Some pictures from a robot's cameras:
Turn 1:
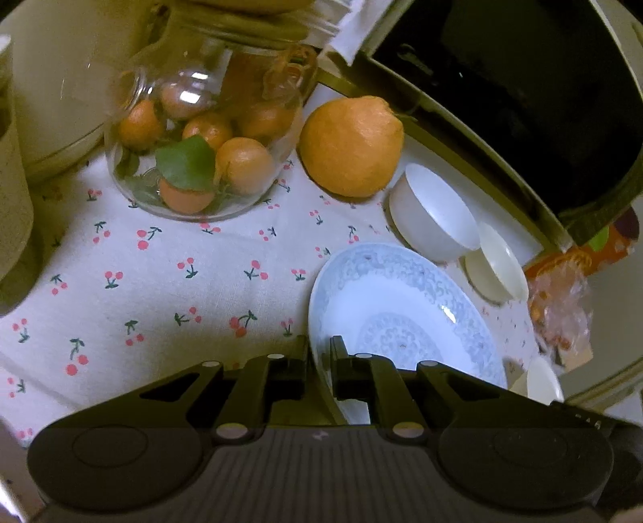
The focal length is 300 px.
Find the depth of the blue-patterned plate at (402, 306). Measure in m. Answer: 0.219 m.
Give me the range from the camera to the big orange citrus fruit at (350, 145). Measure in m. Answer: 0.225 m.
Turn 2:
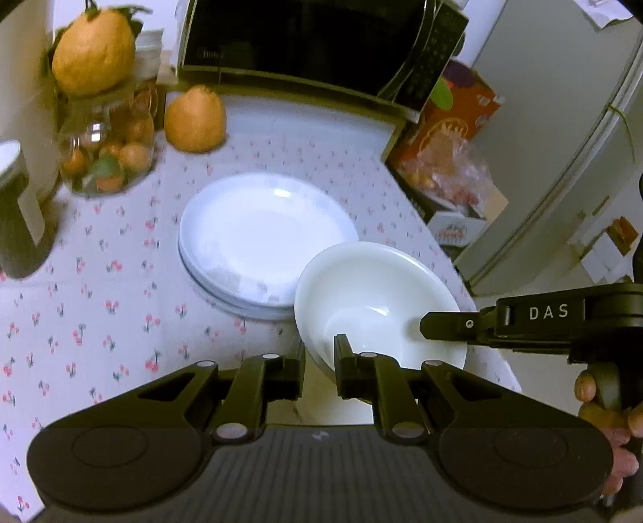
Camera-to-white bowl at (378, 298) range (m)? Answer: 0.209 m.
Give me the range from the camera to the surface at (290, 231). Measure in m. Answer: 0.323 m.
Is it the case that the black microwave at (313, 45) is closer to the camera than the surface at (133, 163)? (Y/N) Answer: N.
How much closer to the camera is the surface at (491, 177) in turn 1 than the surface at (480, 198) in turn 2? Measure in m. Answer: 0.381 m.
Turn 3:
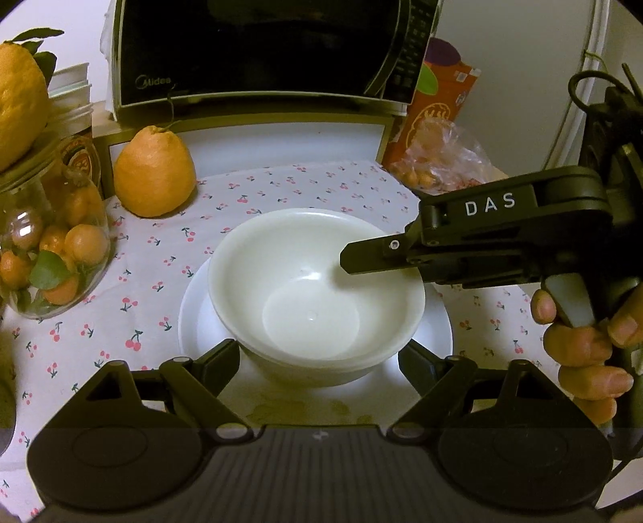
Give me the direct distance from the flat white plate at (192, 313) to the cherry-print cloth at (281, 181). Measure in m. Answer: 0.264 m.
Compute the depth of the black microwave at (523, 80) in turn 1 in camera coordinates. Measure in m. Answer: 0.192 m.
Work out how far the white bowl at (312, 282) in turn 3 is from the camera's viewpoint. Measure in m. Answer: 0.194 m.
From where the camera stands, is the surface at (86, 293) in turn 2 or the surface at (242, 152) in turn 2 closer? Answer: The surface at (86, 293) in turn 2.
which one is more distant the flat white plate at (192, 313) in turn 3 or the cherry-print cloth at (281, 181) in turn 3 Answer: The cherry-print cloth.
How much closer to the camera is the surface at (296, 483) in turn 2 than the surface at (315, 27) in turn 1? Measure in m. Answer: 0.134 m.
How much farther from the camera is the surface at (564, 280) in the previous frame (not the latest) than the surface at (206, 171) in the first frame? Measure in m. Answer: 1.418 m.
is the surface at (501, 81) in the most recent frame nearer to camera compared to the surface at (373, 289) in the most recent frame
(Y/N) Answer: N.
